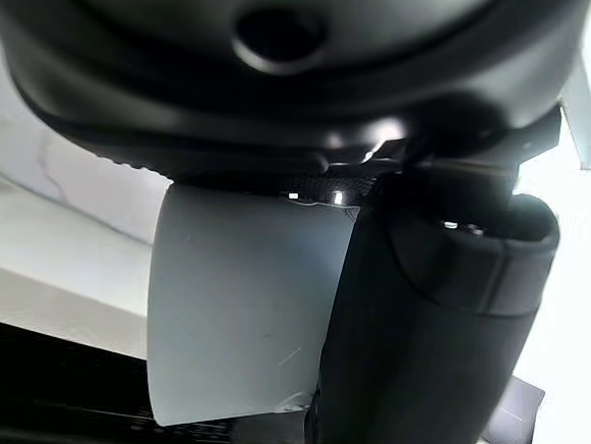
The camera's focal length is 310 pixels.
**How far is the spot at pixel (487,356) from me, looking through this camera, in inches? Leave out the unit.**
2.3

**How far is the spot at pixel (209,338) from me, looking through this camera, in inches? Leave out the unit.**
3.3

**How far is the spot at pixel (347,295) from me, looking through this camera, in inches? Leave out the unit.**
2.9

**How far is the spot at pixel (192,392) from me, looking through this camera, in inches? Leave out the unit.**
3.3

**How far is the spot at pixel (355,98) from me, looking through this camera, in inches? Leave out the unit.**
2.0

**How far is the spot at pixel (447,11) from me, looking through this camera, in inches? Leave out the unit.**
1.6

